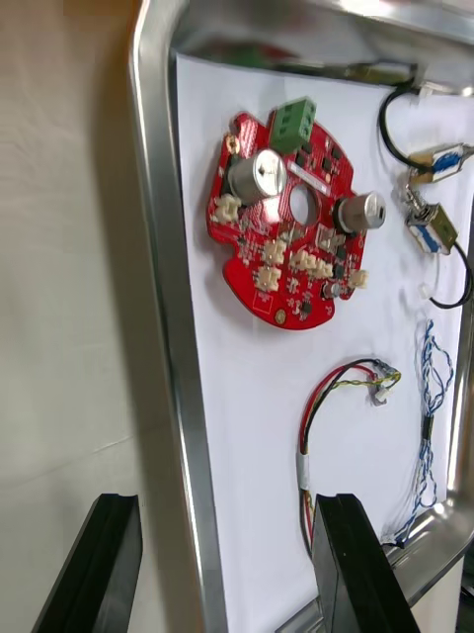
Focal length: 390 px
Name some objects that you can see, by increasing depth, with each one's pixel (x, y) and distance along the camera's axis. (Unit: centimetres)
1. red circuit board: [299, 302]; 18.8 cm
2. white paper sheet: [258, 379]; 18.9 cm
3. small solenoid: [331, 290]; 19.8 cm
4. red and black cable: [320, 393]; 21.8 cm
5. blue and white wire: [431, 403]; 29.5 cm

